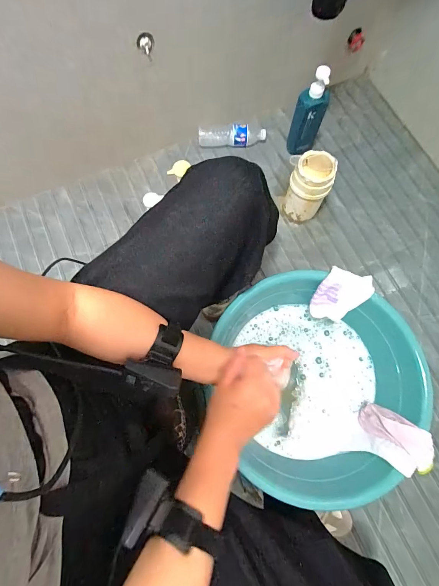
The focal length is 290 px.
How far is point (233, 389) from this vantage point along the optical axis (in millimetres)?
363

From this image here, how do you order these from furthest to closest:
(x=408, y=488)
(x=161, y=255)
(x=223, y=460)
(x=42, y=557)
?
(x=408, y=488) > (x=161, y=255) > (x=223, y=460) > (x=42, y=557)

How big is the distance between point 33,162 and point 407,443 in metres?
1.091

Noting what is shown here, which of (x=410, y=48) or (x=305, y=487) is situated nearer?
(x=305, y=487)

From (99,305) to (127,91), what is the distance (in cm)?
57.6

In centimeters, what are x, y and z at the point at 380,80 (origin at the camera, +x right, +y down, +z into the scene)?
(54.4, -71.6, 98.2)

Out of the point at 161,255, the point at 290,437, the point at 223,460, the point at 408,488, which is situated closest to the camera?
the point at 223,460

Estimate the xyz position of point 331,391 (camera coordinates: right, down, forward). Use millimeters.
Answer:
(242, 212, 627)

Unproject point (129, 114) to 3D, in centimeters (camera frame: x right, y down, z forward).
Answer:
(-22.3, -44.4, 72.3)

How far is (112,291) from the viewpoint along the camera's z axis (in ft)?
1.248

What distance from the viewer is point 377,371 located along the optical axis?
2.047 feet

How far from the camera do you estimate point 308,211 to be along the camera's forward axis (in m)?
0.864

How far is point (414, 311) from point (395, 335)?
338 millimetres

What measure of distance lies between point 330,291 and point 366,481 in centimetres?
33.2

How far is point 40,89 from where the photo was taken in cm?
64.9

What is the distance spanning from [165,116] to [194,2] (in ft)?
0.804

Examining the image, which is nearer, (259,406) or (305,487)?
(259,406)

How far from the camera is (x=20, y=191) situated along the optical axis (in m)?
0.881

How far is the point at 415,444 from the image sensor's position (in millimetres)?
489

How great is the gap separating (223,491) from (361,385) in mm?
423

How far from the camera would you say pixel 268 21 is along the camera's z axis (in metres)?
0.768

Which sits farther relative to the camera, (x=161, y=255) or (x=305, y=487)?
(x=305, y=487)

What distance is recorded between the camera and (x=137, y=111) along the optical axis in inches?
28.49
